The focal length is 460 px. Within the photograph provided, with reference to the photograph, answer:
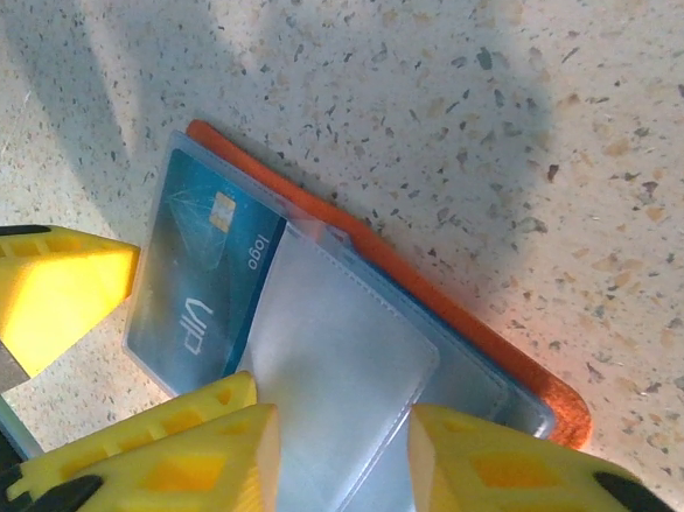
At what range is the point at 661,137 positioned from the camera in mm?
86

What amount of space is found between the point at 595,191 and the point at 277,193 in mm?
83

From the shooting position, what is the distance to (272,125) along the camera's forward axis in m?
0.139

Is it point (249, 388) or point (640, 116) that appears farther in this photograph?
point (249, 388)

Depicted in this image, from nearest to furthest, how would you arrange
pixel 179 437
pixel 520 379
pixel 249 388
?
pixel 179 437 → pixel 520 379 → pixel 249 388

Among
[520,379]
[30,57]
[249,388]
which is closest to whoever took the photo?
[520,379]

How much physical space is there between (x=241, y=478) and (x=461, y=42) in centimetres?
9.9

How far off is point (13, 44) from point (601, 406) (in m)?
0.297

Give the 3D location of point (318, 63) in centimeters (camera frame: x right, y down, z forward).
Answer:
(-0.7, -5.4, 12.7)

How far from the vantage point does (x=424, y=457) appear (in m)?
0.079

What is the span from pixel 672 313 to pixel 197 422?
0.363ft

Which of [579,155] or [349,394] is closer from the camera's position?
[579,155]

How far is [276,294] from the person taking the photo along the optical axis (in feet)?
0.424

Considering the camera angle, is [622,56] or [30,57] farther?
[30,57]

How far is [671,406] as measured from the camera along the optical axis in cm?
9.0

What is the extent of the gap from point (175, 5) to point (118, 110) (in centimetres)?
5.1

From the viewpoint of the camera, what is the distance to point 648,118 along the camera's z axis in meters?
0.087

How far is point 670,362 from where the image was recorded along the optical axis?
0.293 feet

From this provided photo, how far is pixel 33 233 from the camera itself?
162 mm

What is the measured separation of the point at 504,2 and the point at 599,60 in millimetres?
24

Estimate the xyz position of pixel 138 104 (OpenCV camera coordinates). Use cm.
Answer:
(-8.0, -5.9, 17.6)

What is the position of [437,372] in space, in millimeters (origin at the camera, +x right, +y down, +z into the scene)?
(22, 27, 104)

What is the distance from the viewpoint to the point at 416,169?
11.5 centimetres
